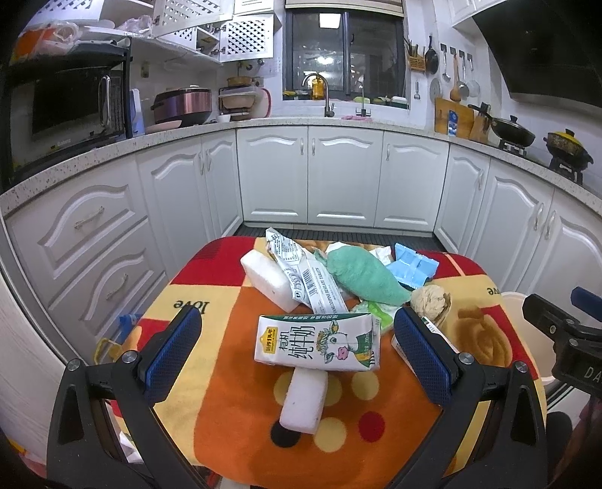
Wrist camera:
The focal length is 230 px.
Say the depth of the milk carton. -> 7.2 inches
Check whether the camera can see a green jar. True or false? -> false
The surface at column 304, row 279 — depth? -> 10.2 inches
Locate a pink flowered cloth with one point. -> not in view
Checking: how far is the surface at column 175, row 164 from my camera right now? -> 30.3 inches
